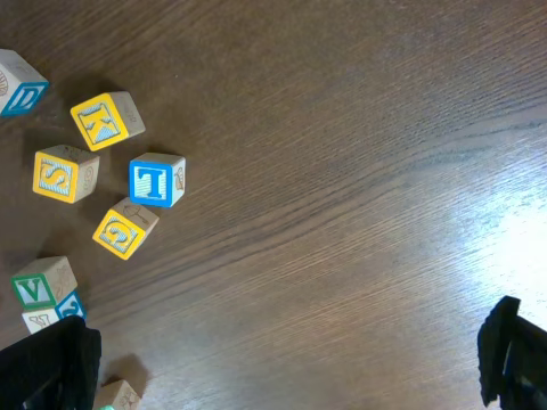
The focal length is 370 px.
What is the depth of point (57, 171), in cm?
25.5
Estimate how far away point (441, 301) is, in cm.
30.4
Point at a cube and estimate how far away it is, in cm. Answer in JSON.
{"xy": [66, 165], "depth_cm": 25.3}
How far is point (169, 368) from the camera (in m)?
0.34
